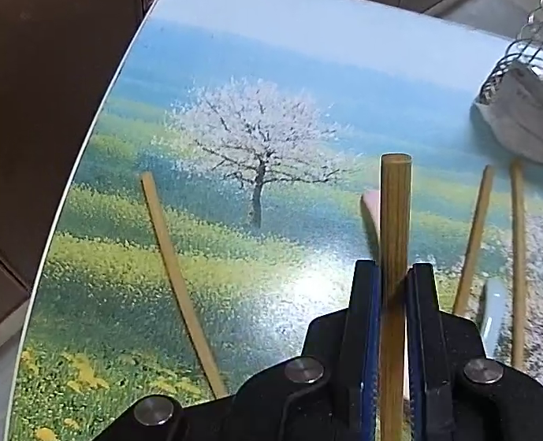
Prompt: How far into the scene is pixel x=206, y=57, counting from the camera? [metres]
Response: Its depth is about 0.368m.

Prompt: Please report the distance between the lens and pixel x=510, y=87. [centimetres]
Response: Depth: 31.4cm.

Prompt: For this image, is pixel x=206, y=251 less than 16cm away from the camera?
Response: no

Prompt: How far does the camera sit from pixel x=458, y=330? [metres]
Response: Its depth is about 0.089m.

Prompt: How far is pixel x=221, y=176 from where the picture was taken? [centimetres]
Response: About 32.1cm from the camera.

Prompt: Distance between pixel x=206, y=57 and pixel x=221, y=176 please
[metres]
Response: Straight line: 0.110m.

